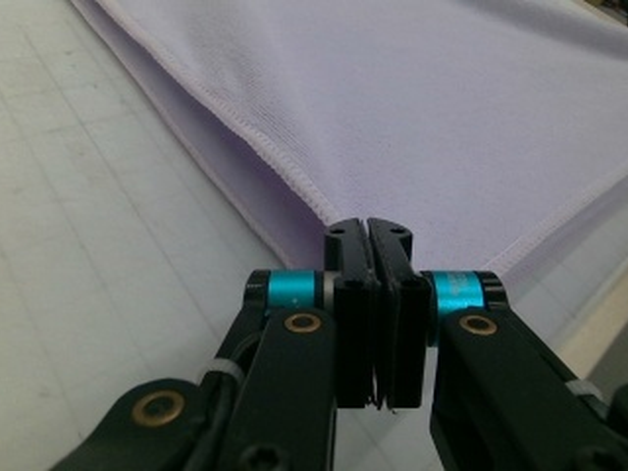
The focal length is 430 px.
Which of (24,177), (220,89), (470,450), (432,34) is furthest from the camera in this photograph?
(432,34)

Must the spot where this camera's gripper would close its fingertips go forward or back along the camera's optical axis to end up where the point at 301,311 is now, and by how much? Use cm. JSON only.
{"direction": "back", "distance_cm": 3.8}

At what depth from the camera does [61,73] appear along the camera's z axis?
181 millimetres

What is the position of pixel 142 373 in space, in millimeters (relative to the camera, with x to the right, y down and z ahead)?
(-46, 37, 115)

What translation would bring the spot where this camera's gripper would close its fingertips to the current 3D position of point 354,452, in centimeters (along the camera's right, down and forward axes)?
(-0.1, 5.2, 0.2)

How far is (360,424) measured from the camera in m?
0.120

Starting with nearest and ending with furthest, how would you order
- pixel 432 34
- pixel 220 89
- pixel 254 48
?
1. pixel 220 89
2. pixel 254 48
3. pixel 432 34

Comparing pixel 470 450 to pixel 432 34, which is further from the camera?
pixel 432 34

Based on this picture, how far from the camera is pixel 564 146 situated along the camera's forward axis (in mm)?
237

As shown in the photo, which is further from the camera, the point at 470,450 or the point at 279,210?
the point at 279,210

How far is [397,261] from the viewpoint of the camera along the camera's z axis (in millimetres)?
87

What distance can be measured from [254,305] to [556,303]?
0.452 feet

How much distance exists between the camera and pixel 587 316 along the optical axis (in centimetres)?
16.6

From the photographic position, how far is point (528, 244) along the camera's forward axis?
18.2 centimetres

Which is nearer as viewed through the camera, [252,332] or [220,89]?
[252,332]

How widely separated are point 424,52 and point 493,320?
0.763ft

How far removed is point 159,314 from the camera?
4.99 inches

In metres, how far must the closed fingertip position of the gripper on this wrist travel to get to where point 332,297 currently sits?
0.032

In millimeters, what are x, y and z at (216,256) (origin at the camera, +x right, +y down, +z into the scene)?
(-33, 7, 144)

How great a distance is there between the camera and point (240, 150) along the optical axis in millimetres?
172

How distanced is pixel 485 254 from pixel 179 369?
12.4 cm

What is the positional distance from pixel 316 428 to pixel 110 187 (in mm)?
129

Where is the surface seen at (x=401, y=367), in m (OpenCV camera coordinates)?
(0.017, 0.025, 0.080)

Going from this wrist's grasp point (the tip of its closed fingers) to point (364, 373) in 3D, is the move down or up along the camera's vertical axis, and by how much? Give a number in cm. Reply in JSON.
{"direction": "down", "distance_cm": 1.9}

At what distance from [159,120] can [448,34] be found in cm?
20.8

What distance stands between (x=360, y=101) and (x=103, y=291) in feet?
0.493

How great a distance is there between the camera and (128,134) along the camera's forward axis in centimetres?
16.8
